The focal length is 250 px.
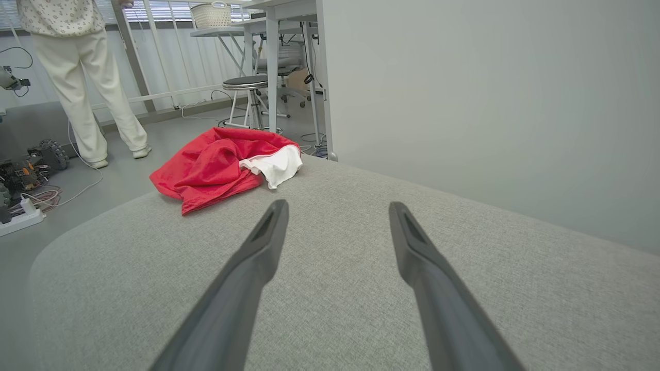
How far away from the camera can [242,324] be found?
65 millimetres

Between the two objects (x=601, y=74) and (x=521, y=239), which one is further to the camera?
(x=601, y=74)

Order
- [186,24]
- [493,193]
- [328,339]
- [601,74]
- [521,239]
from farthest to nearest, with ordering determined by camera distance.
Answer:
1. [186,24]
2. [493,193]
3. [601,74]
4. [521,239]
5. [328,339]

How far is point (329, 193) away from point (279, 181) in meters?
0.101

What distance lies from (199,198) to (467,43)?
0.566 meters

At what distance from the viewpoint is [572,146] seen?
0.434 m

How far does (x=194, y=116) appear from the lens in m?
2.993

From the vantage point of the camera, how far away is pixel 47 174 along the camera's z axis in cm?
179.3

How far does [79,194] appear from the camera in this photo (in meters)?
1.488

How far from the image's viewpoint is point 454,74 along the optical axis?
1.738ft

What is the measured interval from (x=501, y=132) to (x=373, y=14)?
0.404 m

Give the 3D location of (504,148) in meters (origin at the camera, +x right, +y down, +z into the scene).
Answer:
(0.358, -0.074, 0.515)

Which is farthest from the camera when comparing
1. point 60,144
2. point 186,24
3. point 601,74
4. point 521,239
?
point 186,24

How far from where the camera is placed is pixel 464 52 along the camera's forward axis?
0.501 meters

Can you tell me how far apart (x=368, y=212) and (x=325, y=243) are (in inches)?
3.34

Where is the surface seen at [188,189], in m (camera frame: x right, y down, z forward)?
(-0.222, 0.008, 0.396)

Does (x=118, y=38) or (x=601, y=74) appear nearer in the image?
(x=601, y=74)

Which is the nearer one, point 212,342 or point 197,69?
point 212,342

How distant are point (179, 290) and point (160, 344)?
56mm

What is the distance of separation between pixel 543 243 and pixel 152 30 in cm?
339.8

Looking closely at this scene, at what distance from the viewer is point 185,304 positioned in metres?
0.251

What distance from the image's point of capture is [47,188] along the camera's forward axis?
1623 millimetres

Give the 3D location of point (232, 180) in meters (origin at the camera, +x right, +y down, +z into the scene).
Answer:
(-0.165, -0.006, 0.431)
